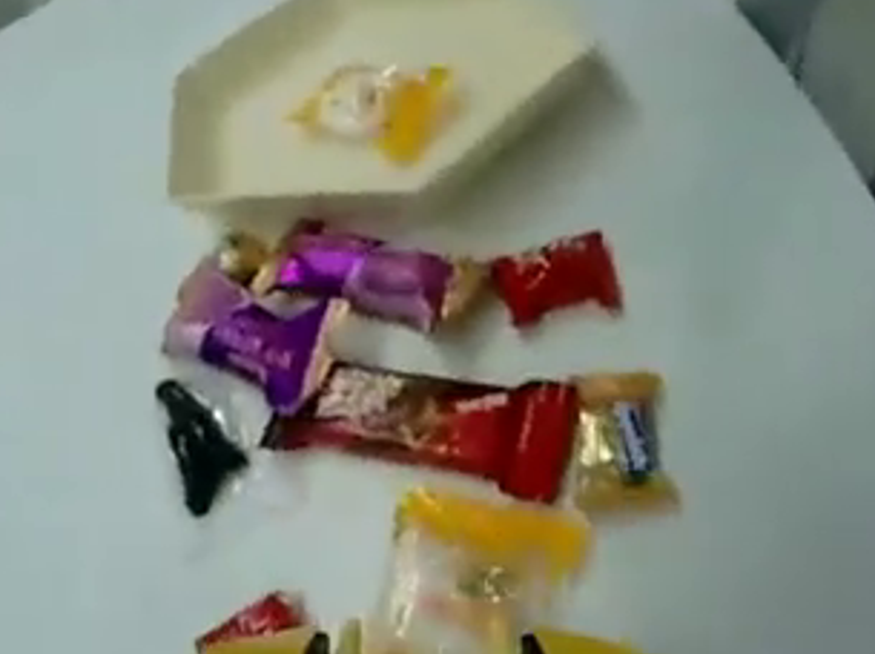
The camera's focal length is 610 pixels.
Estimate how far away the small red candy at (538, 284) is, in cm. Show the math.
Real size ≈ 4.2 cm
Endpoints: (494, 293), (615, 269)
Size in pixels = √((615 − 494)² + (293 − 269)²) = 123 px
Depth = focal length × real size ÷ size in pixels = 610 × 4.2 ÷ 123 = 20.8 cm
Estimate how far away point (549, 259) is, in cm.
19.7
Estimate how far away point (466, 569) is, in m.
0.150
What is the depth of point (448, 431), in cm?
17.8
